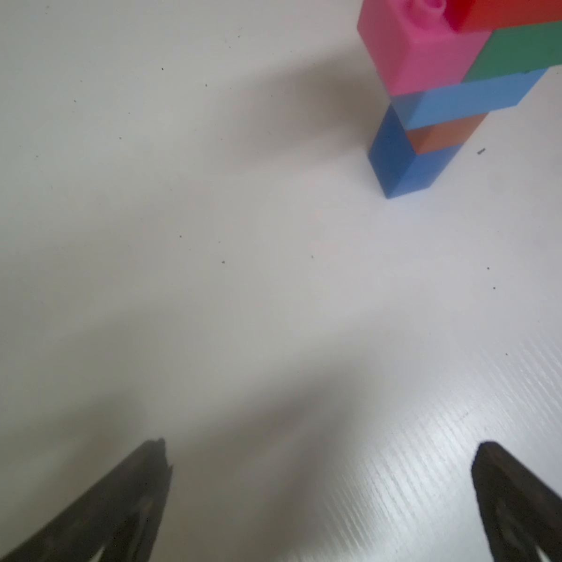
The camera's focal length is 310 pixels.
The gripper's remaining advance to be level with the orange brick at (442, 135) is 10 cm.
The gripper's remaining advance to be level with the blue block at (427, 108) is 8 cm.
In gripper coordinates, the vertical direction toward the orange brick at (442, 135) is up.
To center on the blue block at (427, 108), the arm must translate right.
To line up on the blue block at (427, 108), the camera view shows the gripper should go up.
